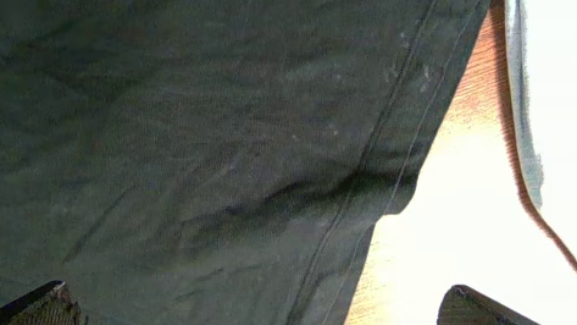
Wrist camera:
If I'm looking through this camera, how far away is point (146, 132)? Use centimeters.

Around 22.7 cm

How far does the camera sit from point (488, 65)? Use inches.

Around 9.3 in

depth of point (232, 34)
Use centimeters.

Around 22.1 cm

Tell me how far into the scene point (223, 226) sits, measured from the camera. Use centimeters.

Around 23.8 cm

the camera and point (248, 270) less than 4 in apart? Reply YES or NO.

NO

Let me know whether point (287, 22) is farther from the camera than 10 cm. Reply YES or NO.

YES

